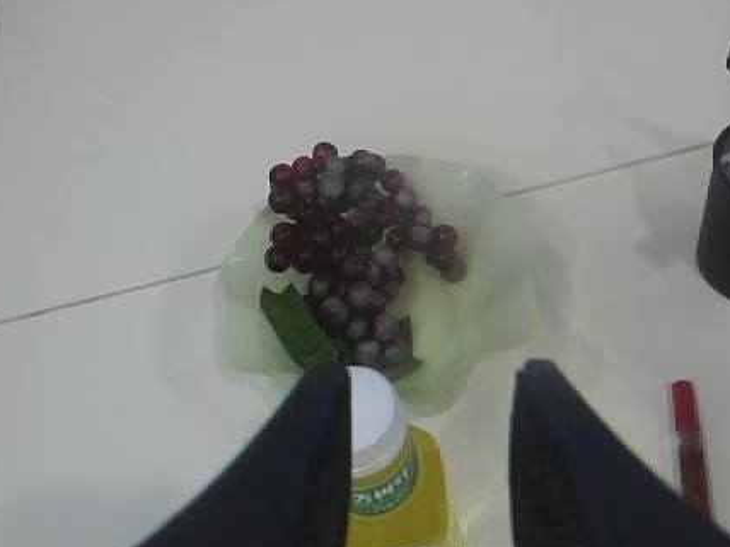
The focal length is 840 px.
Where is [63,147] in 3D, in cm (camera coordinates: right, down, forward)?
(-27.5, -11.6, 78.1)

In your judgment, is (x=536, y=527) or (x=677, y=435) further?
(x=677, y=435)

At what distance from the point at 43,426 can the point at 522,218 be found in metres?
0.36

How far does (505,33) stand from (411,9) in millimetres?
105

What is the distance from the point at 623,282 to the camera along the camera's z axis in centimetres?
58.9

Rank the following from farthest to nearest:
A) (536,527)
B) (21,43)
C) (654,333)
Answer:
(21,43) > (654,333) > (536,527)

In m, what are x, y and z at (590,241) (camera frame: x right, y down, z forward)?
(0.168, -0.024, 0.615)

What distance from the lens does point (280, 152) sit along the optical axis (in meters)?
0.73

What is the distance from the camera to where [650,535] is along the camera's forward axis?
77mm

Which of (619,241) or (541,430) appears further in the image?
(619,241)

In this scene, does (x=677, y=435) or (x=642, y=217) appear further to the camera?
(x=642, y=217)

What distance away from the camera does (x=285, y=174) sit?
58.3 cm

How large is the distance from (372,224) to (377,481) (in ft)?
0.90

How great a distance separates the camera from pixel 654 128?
0.67m

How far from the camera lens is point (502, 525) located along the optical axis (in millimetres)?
506

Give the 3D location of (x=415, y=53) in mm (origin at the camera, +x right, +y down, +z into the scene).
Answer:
(47, -208, 779)

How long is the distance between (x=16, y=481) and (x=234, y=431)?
145 millimetres

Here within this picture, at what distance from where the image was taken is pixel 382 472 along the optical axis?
0.34 meters

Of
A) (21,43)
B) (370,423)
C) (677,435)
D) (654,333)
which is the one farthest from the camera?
(21,43)

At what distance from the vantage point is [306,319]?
536 millimetres

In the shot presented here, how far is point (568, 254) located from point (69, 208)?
0.42m

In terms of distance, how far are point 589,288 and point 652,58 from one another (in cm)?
25.6

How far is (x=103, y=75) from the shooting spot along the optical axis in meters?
0.84
